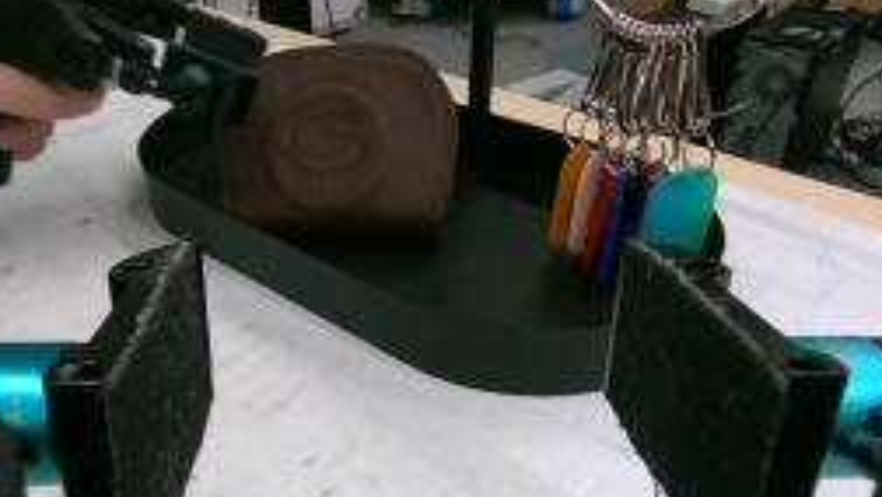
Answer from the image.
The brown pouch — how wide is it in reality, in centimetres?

~10.8 centimetres

